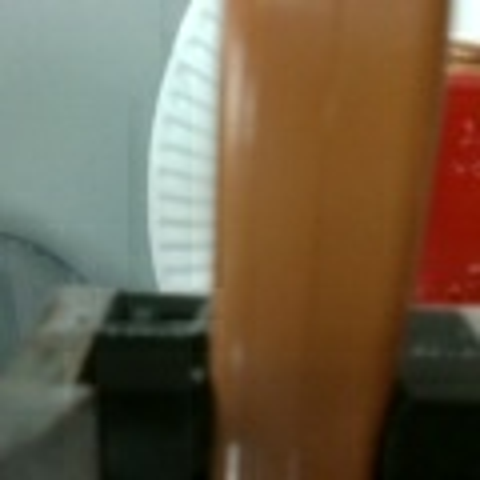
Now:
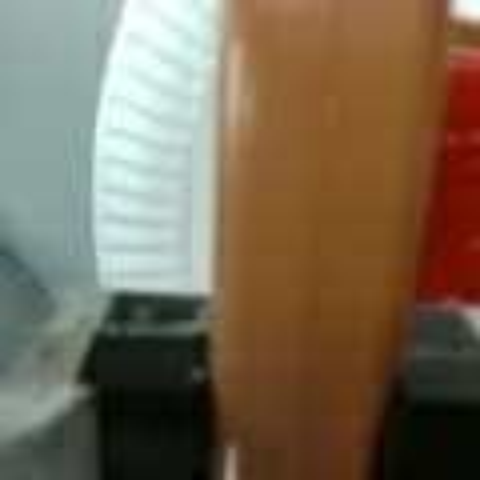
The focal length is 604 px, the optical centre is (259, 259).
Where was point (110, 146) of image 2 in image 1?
[163, 158]
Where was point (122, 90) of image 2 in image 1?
[173, 110]
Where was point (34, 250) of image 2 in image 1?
[84, 256]
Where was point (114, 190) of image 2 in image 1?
[167, 196]
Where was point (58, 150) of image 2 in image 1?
[106, 165]
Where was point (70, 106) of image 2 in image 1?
[117, 126]
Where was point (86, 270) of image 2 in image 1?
[134, 270]
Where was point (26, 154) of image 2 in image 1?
[76, 170]
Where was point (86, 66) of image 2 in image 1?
[132, 91]
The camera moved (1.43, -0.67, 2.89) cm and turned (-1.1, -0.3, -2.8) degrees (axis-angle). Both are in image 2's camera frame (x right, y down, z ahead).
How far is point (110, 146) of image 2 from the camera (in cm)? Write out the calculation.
In image 1: (163, 158)
Lens distortion: small
Corrected for the turn = (163, 158) rotated by (1.1, 0.3, 2.8) degrees = (171, 142)
Shift in x = 171 − 110 = 61 px
Pixels from centre = 171 − 259 = -88 px
Depth = (focal length × move right − pixels from centre × move ahead) / shift = (604 × 1.43 − (-88) × 2.89) / 61 = (863.72 − (-254.32)) / 61 = 1118.04 / 61 = 18.3 cm
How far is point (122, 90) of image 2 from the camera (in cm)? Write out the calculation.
In image 1: (173, 110)
Lens distortion: small
Corrected for the turn = (173, 110) rotated by (1.1, 0.3, 2.8) degrees = (183, 94)
Shift in x = 183 − 122 = 61 px
Pixels from centre = 183 − 259 = -76 px
Depth = (focal length × move right − pixels from centre × move ahead) / shift = (604 × 1.43 − (-76) × 2.89) / 61 = (863.72 − (-219.64)) / 61 = 1083.36 / 61 = 17.8 cm
